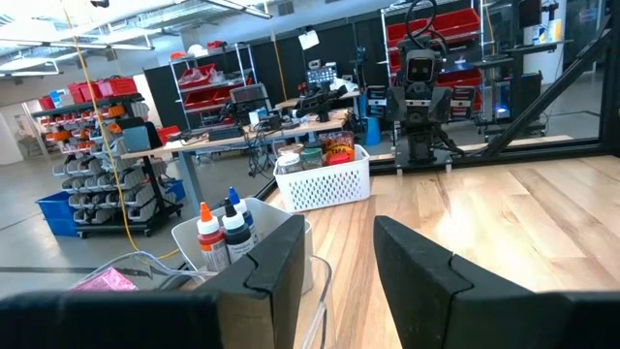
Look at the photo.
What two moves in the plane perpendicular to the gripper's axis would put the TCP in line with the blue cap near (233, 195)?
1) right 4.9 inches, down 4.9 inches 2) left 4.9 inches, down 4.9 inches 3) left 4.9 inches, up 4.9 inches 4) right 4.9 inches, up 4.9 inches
2

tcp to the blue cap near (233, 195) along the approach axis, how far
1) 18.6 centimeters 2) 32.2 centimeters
2

